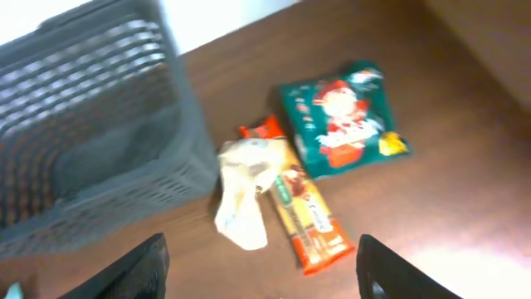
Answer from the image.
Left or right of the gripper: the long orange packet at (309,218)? Right.
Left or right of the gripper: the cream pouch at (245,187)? Left.
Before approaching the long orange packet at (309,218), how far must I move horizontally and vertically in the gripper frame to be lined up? 8.1 centimeters right and 24.4 centimeters down.
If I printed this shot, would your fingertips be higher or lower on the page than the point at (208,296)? Higher.
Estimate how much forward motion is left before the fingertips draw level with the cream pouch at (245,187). 35.0 centimeters.
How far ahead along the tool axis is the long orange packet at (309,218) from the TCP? 31.9 centimeters.
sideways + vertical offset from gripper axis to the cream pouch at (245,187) 3.5 centimeters left and 19.9 centimeters down.
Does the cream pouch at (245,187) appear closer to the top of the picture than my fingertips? Yes.
